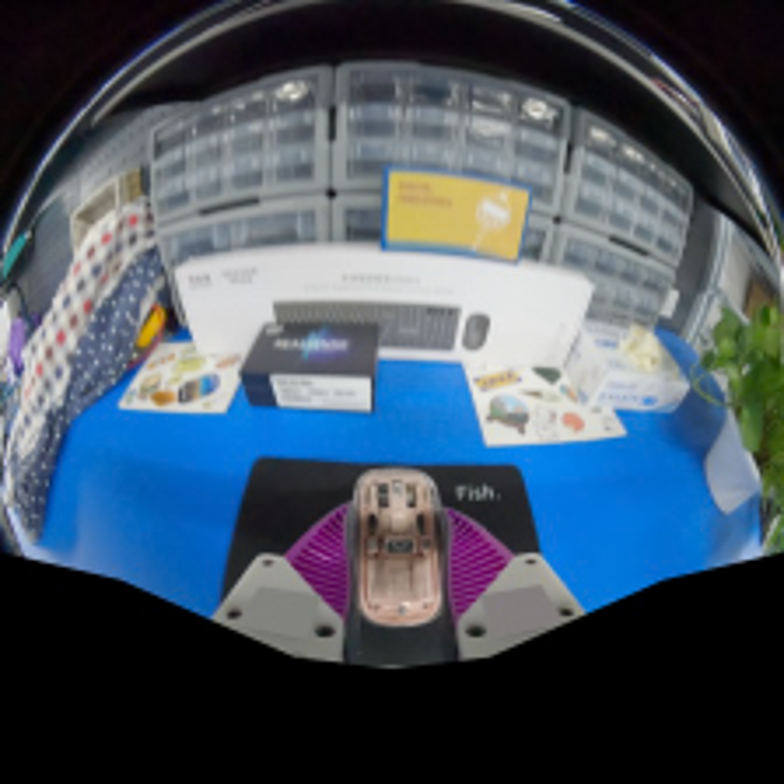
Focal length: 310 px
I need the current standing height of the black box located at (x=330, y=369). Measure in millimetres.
55
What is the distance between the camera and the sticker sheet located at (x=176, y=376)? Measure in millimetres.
359
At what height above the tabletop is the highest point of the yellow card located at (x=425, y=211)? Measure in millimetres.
228
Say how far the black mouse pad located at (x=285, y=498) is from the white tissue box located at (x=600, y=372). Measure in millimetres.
380
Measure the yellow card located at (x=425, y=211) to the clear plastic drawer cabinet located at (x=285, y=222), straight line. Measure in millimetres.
183
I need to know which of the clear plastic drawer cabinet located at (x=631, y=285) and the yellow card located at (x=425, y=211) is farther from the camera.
clear plastic drawer cabinet
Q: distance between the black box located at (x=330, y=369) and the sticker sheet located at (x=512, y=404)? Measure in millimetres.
212
